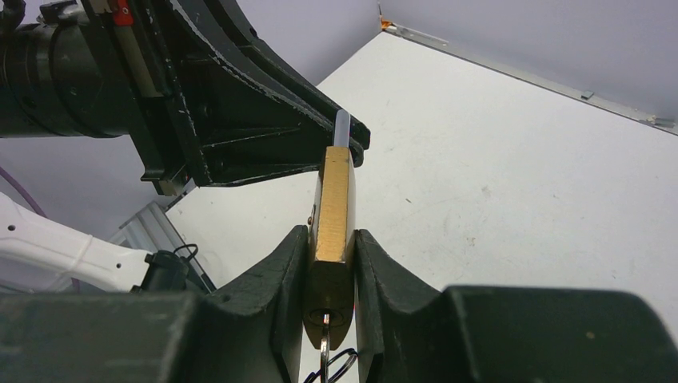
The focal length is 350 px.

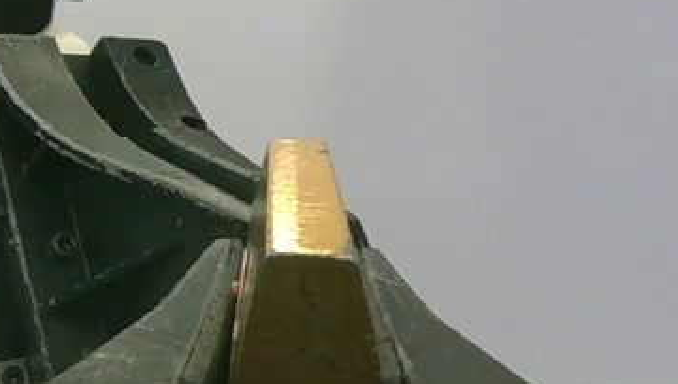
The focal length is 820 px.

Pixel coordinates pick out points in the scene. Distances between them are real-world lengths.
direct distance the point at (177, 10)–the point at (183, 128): 552mm
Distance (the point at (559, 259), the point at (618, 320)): 100mm
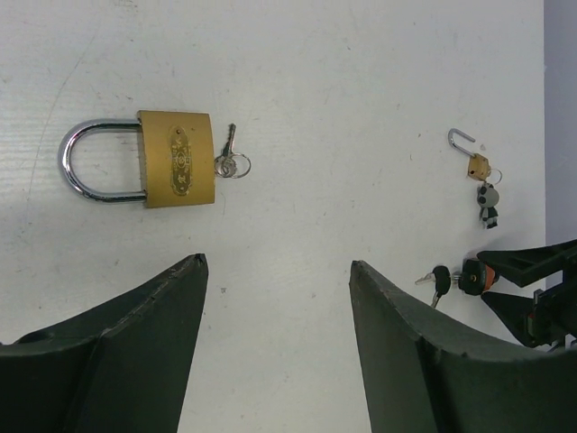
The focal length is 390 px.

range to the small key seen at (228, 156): 312mm
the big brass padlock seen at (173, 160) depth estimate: 273mm
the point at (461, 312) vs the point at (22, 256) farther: the point at (461, 312)
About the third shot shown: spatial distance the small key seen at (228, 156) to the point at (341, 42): 166mm
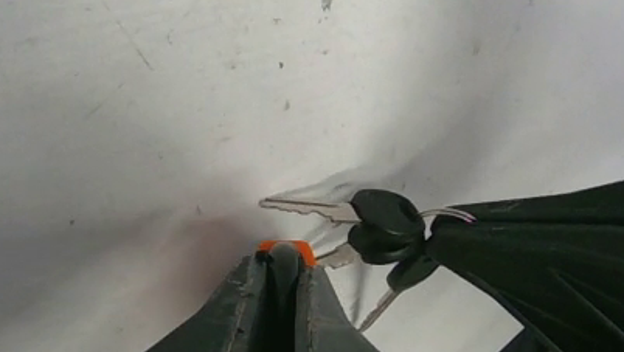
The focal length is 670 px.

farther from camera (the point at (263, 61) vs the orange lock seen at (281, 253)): the point at (263, 61)
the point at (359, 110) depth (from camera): 219mm
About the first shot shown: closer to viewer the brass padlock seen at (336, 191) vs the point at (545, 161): the brass padlock seen at (336, 191)
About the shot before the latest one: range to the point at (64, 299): 255mm
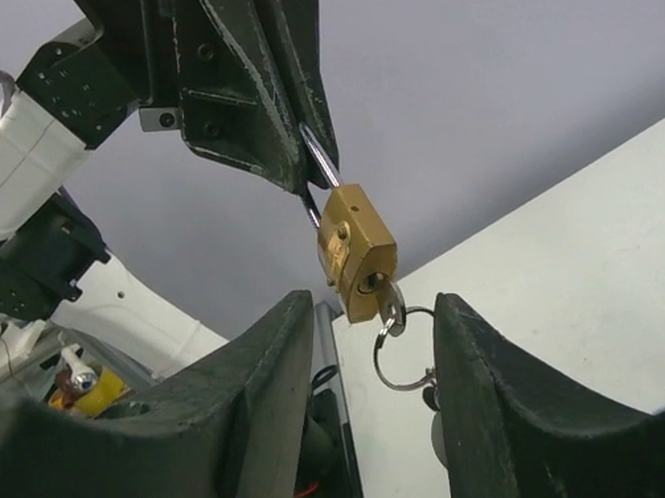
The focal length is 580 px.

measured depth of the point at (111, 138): 746mm
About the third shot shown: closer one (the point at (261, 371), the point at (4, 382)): the point at (4, 382)
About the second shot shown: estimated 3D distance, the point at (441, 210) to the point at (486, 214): 49mm
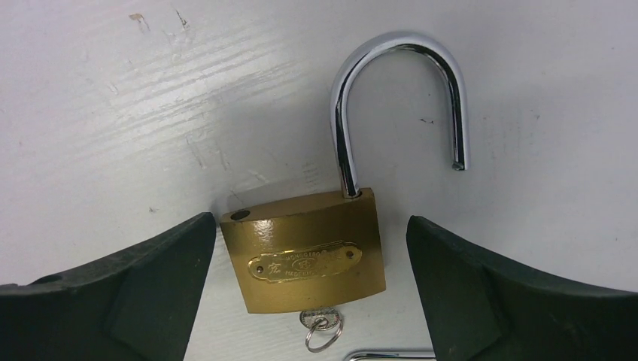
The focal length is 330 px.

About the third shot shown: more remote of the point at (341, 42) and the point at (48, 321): the point at (341, 42)
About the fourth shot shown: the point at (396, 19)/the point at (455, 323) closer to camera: the point at (396, 19)
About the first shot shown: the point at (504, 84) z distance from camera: 701mm
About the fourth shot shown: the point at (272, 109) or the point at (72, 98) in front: the point at (72, 98)
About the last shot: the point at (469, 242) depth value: 104mm
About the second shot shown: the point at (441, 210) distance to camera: 797mm
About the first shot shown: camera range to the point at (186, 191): 781mm
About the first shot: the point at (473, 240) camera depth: 543mm
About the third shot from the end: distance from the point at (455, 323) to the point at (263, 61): 204mm
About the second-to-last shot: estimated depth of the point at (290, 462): 117mm
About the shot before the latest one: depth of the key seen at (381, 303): 156mm
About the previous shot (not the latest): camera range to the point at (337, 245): 154mm
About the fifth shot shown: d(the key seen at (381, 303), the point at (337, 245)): 20mm
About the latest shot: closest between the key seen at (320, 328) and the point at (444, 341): the point at (444, 341)
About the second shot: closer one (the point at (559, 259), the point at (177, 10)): the point at (177, 10)
